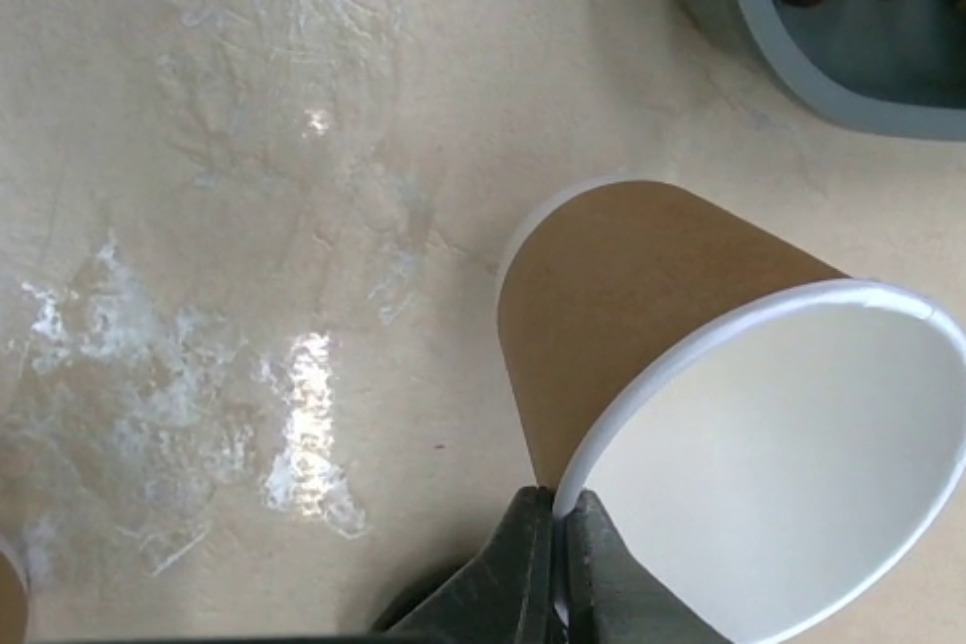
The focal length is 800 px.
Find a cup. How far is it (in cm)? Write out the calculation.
Location: (765, 410)
Edge pixels: (499, 305), (930, 521)
Size in the image = √((930 - 499)² + (521 - 305)²) = 482 px
Physical size ≈ 10.5 cm
Depth = focal length · physical size / size in the image = 800 · 10.5 / 482 = 17.4 cm
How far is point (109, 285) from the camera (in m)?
0.213
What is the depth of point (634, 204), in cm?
17.4
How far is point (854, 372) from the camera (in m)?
0.161
